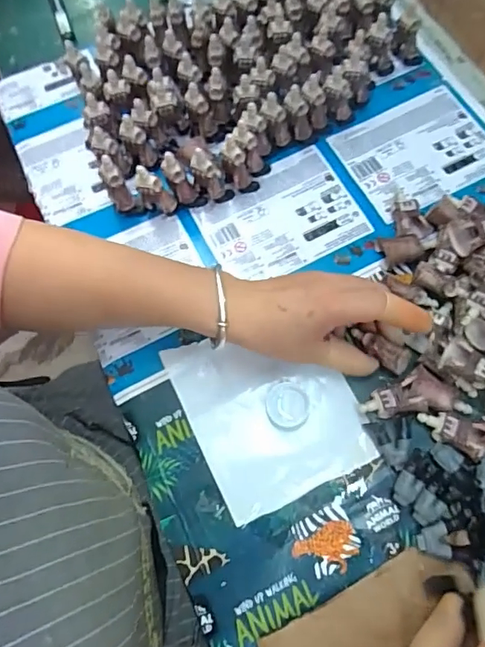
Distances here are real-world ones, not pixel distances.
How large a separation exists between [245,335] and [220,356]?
0.06 meters

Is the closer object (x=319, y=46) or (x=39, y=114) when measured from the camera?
(x=319, y=46)

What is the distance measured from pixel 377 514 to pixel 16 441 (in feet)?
0.79

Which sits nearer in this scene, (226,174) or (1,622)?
(1,622)

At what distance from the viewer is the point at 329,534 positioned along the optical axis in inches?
13.49

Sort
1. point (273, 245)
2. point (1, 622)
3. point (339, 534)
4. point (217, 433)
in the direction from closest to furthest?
point (1, 622)
point (339, 534)
point (217, 433)
point (273, 245)

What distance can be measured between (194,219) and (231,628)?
0.32 m

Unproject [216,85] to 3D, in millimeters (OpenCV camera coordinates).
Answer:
(-21, -211, 441)

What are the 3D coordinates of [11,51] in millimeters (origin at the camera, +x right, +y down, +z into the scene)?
(-245, -293, 551)

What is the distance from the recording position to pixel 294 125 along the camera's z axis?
441mm

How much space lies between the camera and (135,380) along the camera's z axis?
40.0 centimetres

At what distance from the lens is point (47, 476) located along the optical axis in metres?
0.25

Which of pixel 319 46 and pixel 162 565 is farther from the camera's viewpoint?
pixel 319 46

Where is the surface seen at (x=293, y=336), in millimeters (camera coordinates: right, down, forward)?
(37, 9, 338)

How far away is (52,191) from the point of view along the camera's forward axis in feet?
1.54

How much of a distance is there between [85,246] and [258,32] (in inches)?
10.62

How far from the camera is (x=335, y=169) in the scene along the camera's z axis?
45.4 centimetres

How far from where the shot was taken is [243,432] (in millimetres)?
375

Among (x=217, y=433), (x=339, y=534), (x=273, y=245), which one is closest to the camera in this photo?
(x=339, y=534)

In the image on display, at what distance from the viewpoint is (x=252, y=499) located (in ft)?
1.16

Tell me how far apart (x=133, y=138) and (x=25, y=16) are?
0.866ft

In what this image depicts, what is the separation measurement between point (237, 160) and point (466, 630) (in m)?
0.37

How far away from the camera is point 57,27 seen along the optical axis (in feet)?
1.82
